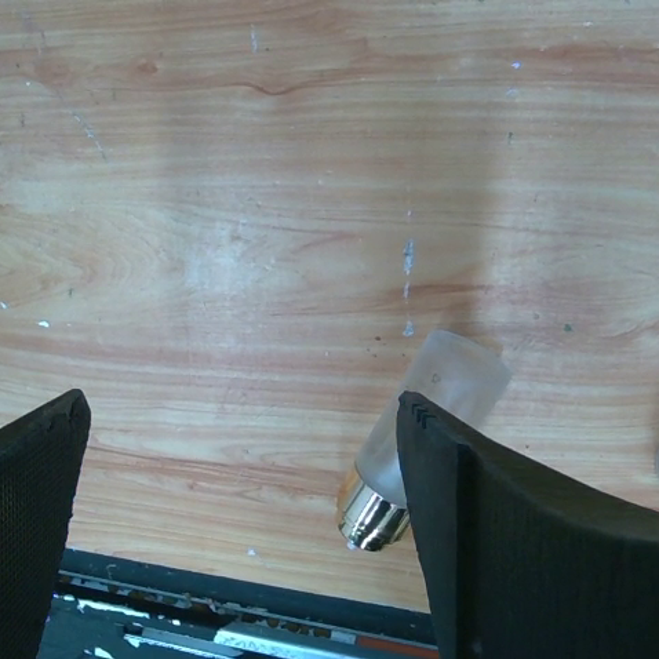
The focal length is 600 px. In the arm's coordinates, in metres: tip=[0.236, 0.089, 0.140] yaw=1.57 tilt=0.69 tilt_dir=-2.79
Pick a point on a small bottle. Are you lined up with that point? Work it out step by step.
Small bottle: pixel (457, 372)
Where the gripper would land if lowered vertically: (332, 308)
Gap right in the image ≈ 0.055 m
Gap up in the image ≈ -0.016 m
Image right, in the arm's axes = (cos(yaw), sin(yaw)) = (cos(1.57), sin(1.57)) = (0.001, 1.000)
Image up, in the arm's axes = (-sin(yaw), cos(yaw)) = (-1.000, 0.001)
Move = gap right × image right + gap up × image up = 0.055 × (0.001, 1.000) + (-0.016) × (-1.000, 0.001) = (0.016, 0.055) m
New position = tip + move = (0.236, 0.089) + (0.016, 0.055) = (0.252, 0.144) m
Distance to move = √(0.016² + 0.055²) = 0.057 m
Lined up (within 0.02 m)? 0.057 ≥ 0.02, so no
